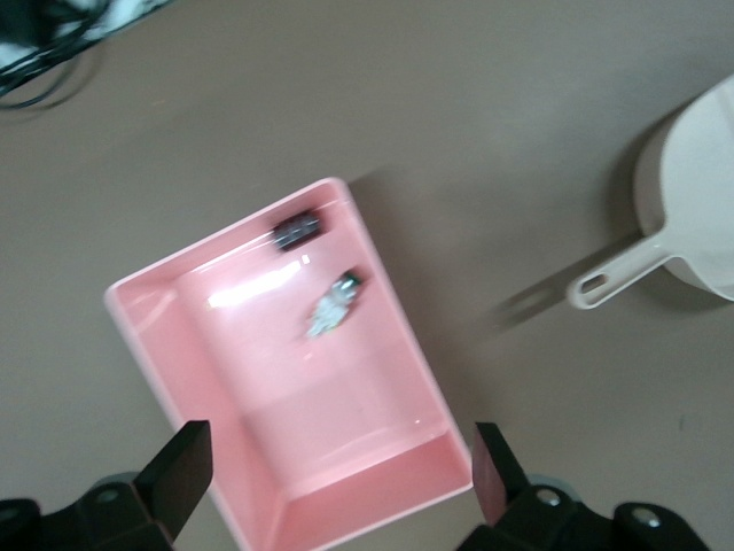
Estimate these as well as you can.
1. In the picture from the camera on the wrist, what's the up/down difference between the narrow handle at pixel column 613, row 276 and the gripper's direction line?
Up: 43 mm
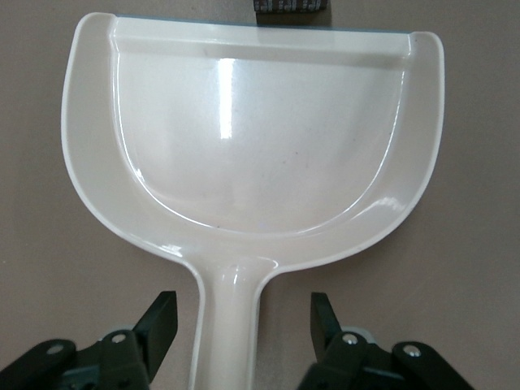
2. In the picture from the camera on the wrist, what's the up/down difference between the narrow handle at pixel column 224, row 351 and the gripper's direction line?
Down: 10 mm
